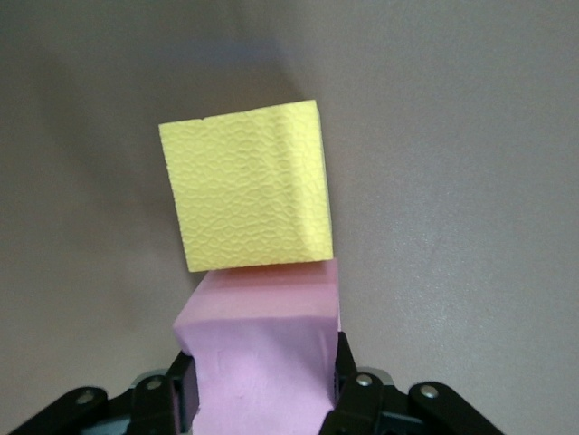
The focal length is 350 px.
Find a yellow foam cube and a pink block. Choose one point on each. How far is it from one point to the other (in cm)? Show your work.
Yellow foam cube: at (248, 169), depth ≈ 12.8 cm
Pink block: at (258, 326), depth ≈ 12.7 cm
Gap in the image plane ≈ 5.7 cm
Depth gap = 12.8 − 12.7 = 0.1 cm
Total distance = √(gap in the image plane² + depth gap²) = √(5.7² + 0.1²) = 5.7 cm
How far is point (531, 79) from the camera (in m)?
0.171
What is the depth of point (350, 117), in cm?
18.4
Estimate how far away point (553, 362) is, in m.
0.205
